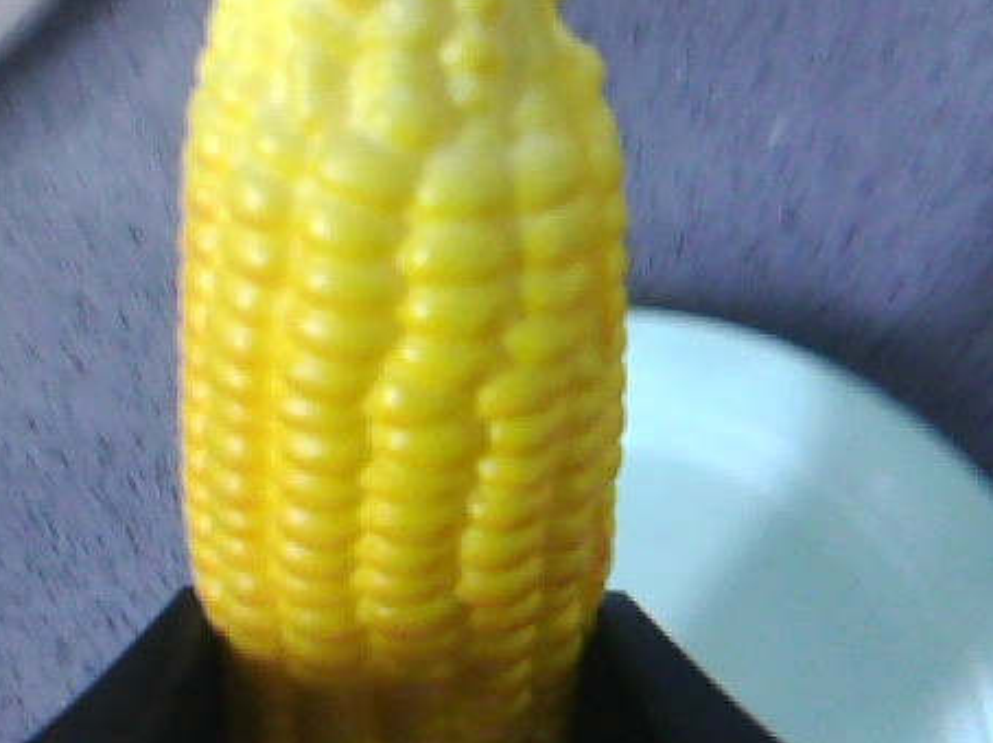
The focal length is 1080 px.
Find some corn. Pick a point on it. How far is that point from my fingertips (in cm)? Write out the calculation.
Where the fingertips would meet: at (409, 667), depth ≈ 12.0 cm
Corn: at (401, 237), depth ≈ 7.6 cm
Forward = object depth - fingertip depth = 7.6 - 12.0 = -4.4 cm
Right of the fingertips ≈ -0.1 cm
Down from the fingertips ≈ -4.1 cm
Distance = √(forward² + right² + down²) = √((-4.4)² + (-0.1)² + (-4.1)²) = 6.0 cm
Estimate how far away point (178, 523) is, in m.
0.297
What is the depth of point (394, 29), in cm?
7.3
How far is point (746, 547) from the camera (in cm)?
22.9
